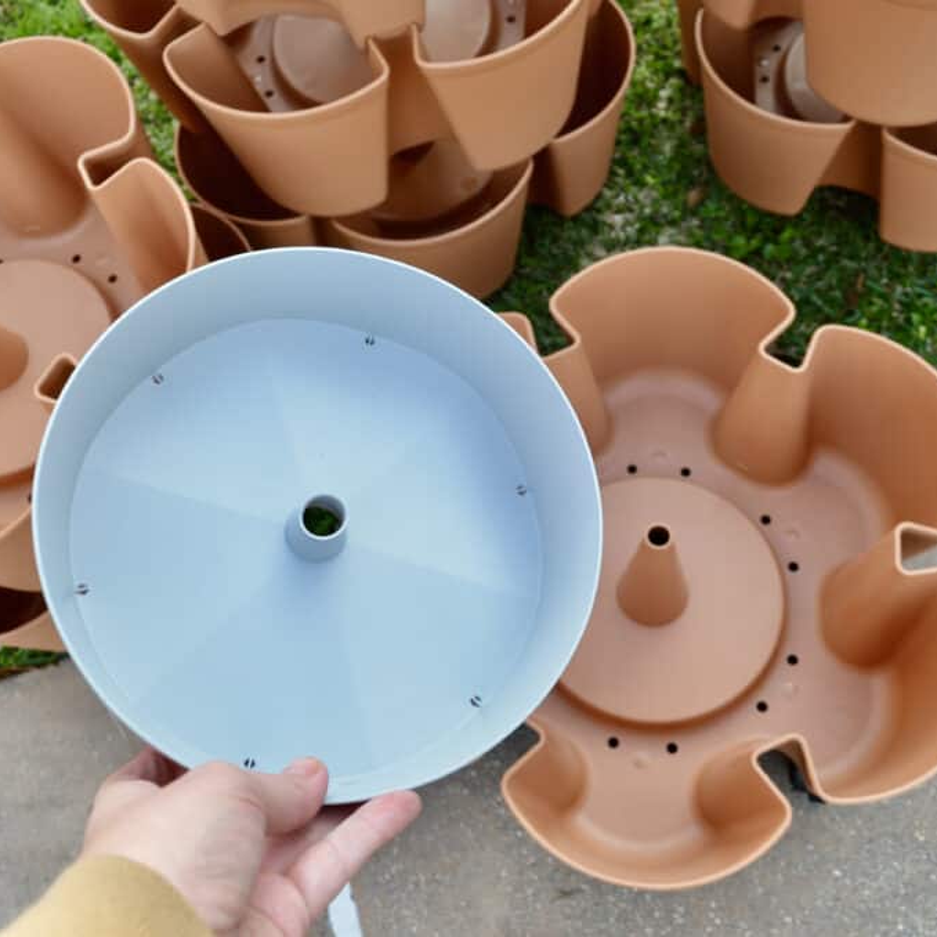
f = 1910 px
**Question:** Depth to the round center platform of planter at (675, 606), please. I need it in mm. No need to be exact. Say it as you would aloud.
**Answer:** nine hundred twelve millimetres

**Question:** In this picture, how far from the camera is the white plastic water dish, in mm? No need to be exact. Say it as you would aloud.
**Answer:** eight hundred forty-three millimetres

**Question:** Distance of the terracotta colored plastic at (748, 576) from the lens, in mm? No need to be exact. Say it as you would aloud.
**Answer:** nine hundred thirty-three millimetres

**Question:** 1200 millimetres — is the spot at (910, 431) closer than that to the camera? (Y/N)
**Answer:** Y

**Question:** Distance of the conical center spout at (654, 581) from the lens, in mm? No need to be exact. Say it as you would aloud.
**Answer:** eight hundred eighty-eight millimetres

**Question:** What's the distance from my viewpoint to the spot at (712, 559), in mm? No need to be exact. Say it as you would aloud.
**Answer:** nine hundred thirty-eight millimetres

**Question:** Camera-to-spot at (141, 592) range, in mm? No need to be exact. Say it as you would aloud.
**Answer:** eight hundred one millimetres

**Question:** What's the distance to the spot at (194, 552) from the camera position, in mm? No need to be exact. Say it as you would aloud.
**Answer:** eight hundred five millimetres

